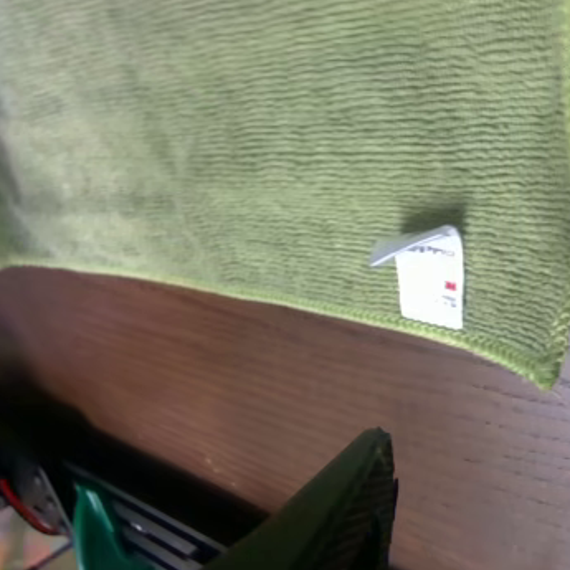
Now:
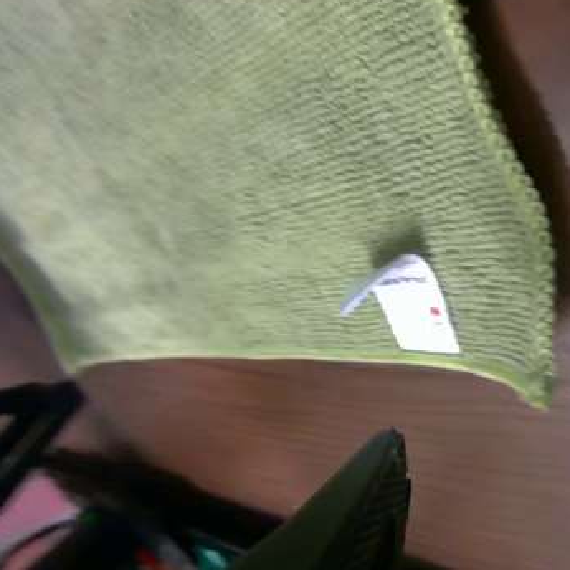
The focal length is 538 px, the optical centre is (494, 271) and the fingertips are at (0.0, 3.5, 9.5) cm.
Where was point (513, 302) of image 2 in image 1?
[537, 291]
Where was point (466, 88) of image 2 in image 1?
[564, 92]
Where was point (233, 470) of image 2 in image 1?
[143, 409]
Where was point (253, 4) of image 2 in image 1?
out of view
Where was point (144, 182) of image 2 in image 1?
[177, 92]
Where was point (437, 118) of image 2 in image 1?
[520, 110]
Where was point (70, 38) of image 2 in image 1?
out of view
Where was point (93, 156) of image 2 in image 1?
[127, 51]
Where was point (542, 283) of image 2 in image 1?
out of view
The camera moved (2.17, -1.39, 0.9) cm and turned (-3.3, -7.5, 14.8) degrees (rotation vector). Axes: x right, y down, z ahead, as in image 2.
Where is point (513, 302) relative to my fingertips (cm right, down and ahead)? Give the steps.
In image 1: (537, 291)
Lens distortion: small
Without the rotation = (537, 291) rotated by (3.3, 7.5, -14.8) degrees = (608, 239)
Parallax in x = 608 - 513 = 95 px
Pixels from centre = 608 - 494 = 114 px
Depth = (focal length · move right - pixels from centre · move ahead) / parallax = (538 · 2.17 - 114 · 0.9) / 95 = (1167.46 - 102.6) / 95 = 1064.86 / 95 = 11.2 cm
Right of the camera = (x - centre x) · depth / focal length = (513 - 494) · 11.2 / 538 = 0.4 cm
Down from the camera = (y - centre y) · depth / focal length = (302 - 271) · 11.2 / 538 = 0.6 cm
From the fingertips = (right, down, depth) - fingertips = (0.4, 0.6, 11.2) - (0.0, 3.5, 9.5) = (0.4, -2.9, 1.7) cm
Between the fingers? no
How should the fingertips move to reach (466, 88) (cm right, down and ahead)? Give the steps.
In image 1: (564, 92)
Lens distortion: small
Without the rotation = (564, 92) rotated by (3.3, 7.5, -14.8) degrees = (584, 31)
Parallax in x = 584 - 466 = 118 px
Pixels from centre = 584 - 494 = 90 px
Depth = (focal length · move right - pixels from centre · move ahead) / parallax = (538 · 2.17 - 90 · 0.9) / 118 = (1167.46 - 81) / 118 = 1086.46 / 118 = 9.2 cm
Right of the camera = (x - centre x) · depth / focal length = (466 - 494) · 9.2 / 538 = -0.5 cm
Down from the camera = (y - centre y) · depth / focal length = (88 - 271) · 9.2 / 538 = -3.1 cm
From the fingertips = (right, down, depth) - fingertips = (-0.5, -3.1, 9.2) - (0.0, 3.5, 9.5) = (-0.5, -6.6, -0.3) cm
Between the fingers? no
